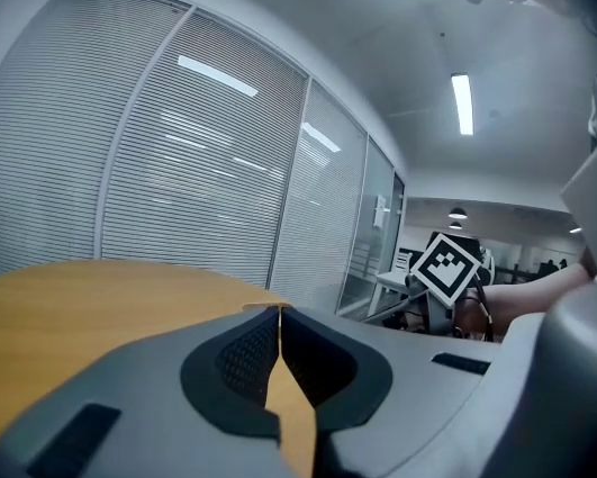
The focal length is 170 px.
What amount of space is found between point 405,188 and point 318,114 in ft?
11.44

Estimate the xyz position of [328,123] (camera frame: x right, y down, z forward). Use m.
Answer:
(0.354, -1.255, 1.619)

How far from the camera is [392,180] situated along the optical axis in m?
3.13

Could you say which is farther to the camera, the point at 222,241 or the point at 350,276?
the point at 350,276

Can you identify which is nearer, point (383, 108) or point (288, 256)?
point (288, 256)

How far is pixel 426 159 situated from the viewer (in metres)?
3.46

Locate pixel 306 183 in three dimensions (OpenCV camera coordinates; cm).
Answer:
(7.8, -50.9, 152.2)

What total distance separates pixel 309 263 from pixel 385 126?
9.490 ft

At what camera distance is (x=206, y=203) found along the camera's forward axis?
951mm

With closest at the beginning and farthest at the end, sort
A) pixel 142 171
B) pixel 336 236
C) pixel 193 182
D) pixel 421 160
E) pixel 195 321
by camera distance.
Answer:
pixel 195 321, pixel 142 171, pixel 193 182, pixel 336 236, pixel 421 160

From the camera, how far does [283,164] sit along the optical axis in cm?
130.2

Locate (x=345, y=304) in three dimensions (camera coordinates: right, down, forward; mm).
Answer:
(734, 1004, 2520)

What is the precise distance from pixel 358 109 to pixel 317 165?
133.1 cm

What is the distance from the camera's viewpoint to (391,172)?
304.4cm

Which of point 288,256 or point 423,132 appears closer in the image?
point 288,256

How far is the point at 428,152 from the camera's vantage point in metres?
3.20

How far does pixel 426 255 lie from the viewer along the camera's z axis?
0.645 ft

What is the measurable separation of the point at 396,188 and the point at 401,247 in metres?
1.55

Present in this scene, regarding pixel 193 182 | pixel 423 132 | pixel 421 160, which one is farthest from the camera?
pixel 421 160

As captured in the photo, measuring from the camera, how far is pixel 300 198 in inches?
59.18

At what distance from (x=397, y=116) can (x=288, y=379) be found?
3.80 meters

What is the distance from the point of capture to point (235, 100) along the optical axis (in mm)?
921

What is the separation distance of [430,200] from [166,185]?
4960mm
